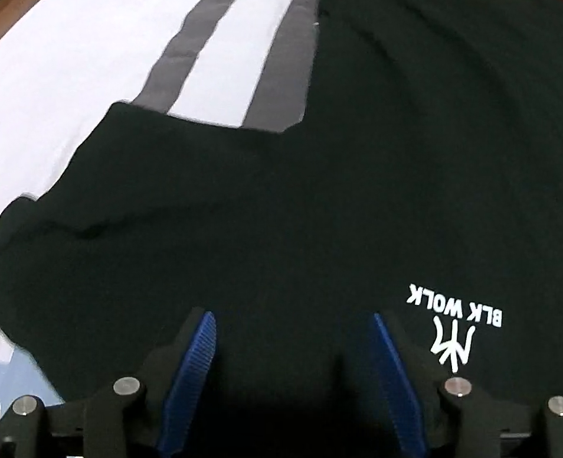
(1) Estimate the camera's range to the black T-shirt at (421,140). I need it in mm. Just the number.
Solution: 240
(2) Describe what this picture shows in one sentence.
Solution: A black T-shirt with a small white print lies on a white surface with grey stripes, with a gripper's blue-padded fingers at the bottom edge.
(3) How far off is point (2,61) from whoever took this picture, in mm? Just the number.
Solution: 300
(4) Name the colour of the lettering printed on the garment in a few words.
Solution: White
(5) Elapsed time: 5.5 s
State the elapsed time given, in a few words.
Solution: 5.5 s
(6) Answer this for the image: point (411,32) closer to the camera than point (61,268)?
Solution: No
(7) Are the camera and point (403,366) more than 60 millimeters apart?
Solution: Yes
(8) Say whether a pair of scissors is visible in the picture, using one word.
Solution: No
